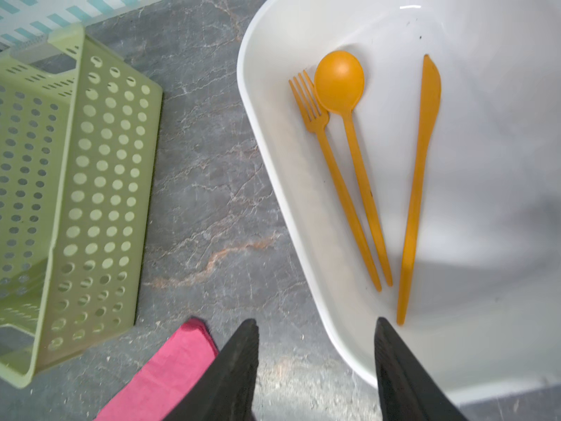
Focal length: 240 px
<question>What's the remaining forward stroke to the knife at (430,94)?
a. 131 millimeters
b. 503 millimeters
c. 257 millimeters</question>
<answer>a</answer>
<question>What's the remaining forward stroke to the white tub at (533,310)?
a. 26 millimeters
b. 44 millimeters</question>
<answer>a</answer>
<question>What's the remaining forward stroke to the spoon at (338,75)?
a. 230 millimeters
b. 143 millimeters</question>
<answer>b</answer>
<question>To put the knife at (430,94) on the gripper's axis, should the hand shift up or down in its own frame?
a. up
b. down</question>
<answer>a</answer>
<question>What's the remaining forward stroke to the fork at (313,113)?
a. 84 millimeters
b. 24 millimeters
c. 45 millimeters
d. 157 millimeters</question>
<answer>d</answer>
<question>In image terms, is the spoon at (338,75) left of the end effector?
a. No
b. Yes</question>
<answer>a</answer>
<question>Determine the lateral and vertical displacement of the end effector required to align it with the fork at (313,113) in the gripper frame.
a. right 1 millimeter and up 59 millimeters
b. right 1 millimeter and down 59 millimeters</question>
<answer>a</answer>
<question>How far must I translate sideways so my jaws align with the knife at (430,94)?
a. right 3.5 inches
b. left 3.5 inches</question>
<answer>a</answer>
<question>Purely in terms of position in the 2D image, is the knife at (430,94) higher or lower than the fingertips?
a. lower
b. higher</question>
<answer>b</answer>
